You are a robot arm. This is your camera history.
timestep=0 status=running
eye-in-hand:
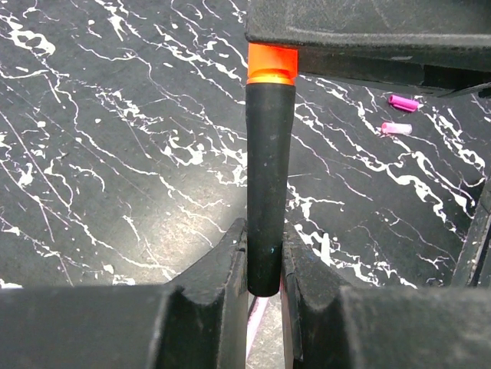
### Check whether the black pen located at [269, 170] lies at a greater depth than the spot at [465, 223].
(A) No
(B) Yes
(A) No

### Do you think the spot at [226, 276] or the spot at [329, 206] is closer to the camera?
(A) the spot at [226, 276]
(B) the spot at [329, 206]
(A) the spot at [226, 276]

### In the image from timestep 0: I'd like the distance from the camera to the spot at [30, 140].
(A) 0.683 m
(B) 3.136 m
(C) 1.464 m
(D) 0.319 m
(D) 0.319 m

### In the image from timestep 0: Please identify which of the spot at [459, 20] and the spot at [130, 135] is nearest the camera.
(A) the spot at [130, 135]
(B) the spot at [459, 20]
(B) the spot at [459, 20]

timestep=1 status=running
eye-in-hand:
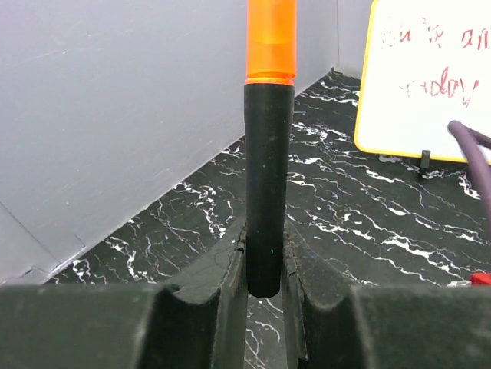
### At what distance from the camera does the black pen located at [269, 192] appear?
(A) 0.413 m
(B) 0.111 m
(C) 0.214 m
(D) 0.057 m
(B) 0.111 m

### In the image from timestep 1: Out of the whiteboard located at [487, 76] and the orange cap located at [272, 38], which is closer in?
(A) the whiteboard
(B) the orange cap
(B) the orange cap

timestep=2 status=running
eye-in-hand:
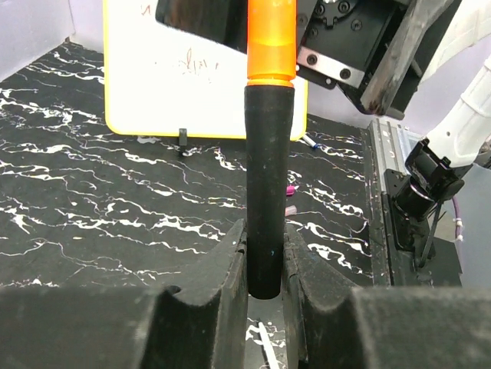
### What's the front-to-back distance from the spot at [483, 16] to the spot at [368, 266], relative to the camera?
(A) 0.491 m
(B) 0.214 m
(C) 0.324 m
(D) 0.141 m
(B) 0.214 m

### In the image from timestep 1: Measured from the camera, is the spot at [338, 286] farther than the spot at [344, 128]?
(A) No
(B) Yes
(A) No

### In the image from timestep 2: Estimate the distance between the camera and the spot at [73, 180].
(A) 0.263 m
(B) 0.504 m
(B) 0.504 m

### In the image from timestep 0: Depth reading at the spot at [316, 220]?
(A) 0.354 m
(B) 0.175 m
(A) 0.354 m

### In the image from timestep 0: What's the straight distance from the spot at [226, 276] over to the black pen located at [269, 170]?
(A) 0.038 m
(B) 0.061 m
(A) 0.038 m

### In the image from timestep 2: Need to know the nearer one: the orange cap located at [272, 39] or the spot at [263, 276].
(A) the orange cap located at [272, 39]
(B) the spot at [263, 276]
(A) the orange cap located at [272, 39]

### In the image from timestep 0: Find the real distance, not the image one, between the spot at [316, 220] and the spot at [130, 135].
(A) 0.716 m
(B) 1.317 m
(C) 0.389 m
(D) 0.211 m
(D) 0.211 m

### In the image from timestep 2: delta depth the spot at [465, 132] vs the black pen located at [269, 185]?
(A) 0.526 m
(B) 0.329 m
(B) 0.329 m

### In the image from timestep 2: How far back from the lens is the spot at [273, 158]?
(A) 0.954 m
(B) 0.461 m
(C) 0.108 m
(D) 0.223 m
(C) 0.108 m

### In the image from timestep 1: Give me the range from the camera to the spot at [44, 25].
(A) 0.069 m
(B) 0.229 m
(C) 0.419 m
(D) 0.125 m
(C) 0.419 m

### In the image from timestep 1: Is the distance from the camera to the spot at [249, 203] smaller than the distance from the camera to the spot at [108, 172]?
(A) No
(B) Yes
(B) Yes

